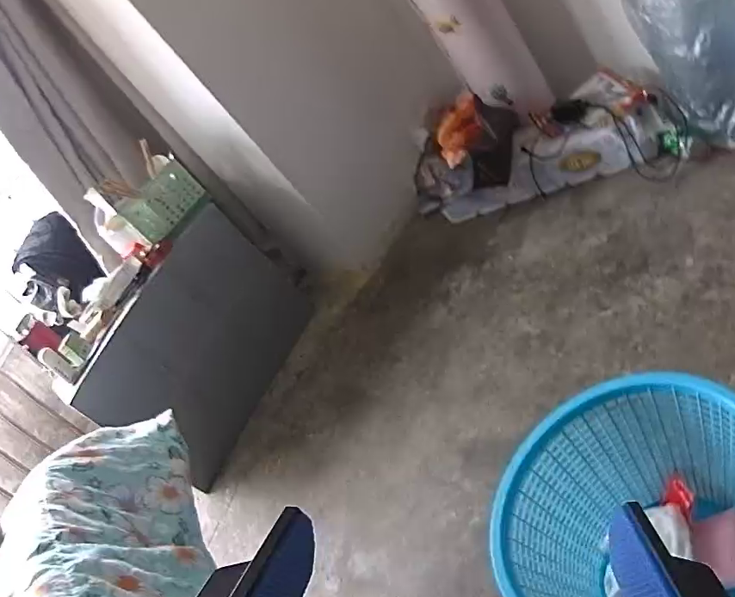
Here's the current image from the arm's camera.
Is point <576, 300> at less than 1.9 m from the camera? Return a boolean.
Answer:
True
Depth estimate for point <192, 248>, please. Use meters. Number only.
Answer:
1.21
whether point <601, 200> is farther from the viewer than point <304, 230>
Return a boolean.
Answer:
False
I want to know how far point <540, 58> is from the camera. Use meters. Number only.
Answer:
1.25
